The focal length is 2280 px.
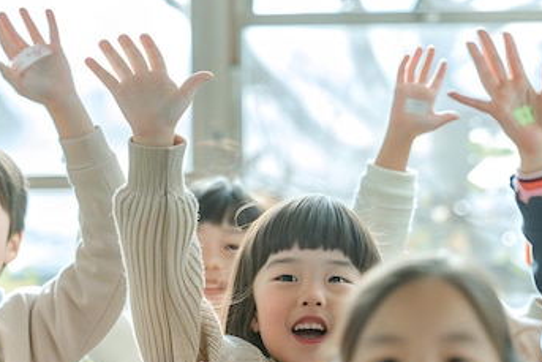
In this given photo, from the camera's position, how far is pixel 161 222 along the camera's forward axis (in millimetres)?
3712

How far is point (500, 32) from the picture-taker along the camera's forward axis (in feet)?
23.6

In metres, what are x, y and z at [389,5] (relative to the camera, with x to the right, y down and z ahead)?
(0.38, -0.56, 7.26)

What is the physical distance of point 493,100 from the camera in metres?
3.36

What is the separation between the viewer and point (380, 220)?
4.38 meters

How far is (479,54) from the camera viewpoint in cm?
351

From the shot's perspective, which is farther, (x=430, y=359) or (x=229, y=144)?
(x=229, y=144)

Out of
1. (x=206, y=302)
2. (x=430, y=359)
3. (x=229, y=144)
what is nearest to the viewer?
(x=430, y=359)

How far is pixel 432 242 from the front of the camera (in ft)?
23.8

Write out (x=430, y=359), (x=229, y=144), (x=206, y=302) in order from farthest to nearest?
(x=229, y=144) > (x=206, y=302) > (x=430, y=359)

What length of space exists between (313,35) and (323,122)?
0.28m

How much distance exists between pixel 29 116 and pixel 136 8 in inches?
19.5

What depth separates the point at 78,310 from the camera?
13.9 feet

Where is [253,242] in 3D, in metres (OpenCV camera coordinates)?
(-0.03, 0.11, 3.98)

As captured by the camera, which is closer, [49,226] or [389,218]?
[389,218]

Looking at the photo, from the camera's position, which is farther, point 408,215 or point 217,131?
point 217,131

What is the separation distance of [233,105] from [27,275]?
2.86 feet

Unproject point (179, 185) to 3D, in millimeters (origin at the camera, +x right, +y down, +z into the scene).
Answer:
(-150, 8, 3733)

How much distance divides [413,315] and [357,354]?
0.23 feet

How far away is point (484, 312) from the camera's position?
2321mm

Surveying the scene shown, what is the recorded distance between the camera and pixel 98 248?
4085 millimetres

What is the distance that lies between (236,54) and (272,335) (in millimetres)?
3508

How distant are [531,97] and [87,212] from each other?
990 mm
